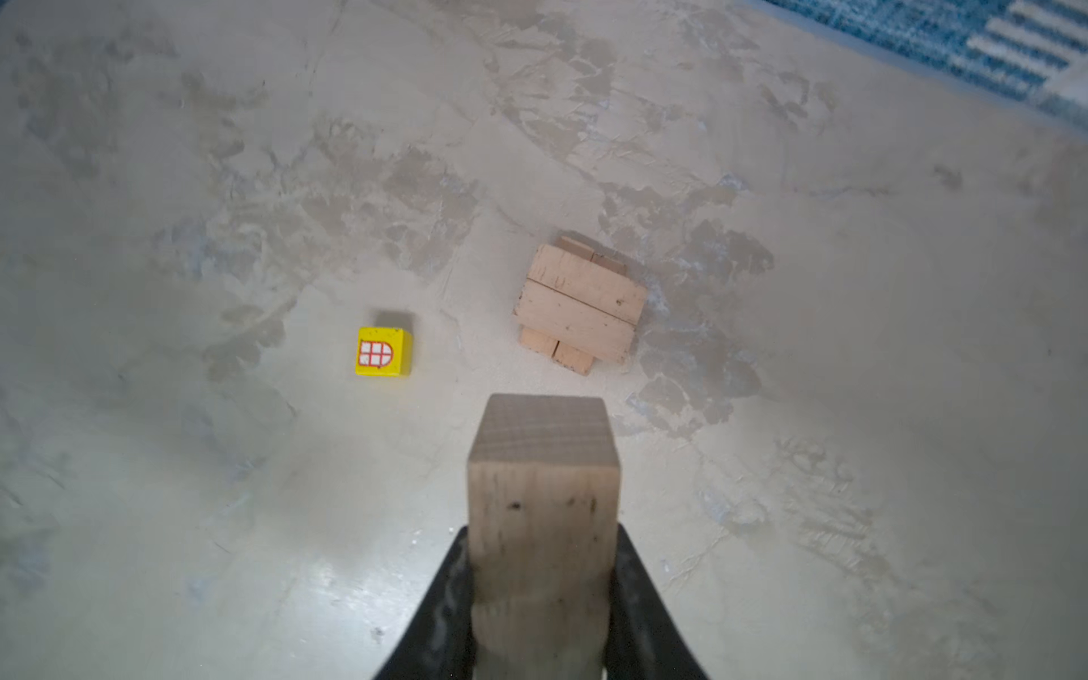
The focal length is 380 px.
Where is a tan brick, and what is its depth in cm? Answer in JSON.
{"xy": [544, 489], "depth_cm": 7.1}
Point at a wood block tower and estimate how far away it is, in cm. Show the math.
Position in the image: (579, 306)
Edge pixels: (524, 285), (634, 329)
Apparent size = sqrt((634 - 524)^2 + (329 - 285)^2) = 118 px
Actual size ≈ 7.3 cm
Depth = focal length * actual size / apparent size = 380 * 7.3 / 118 = 23.5 cm
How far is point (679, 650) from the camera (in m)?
0.061
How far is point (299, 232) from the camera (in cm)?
27.7
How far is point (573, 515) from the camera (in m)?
0.072
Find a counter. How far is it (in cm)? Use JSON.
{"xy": [176, 176], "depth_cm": 28.5}
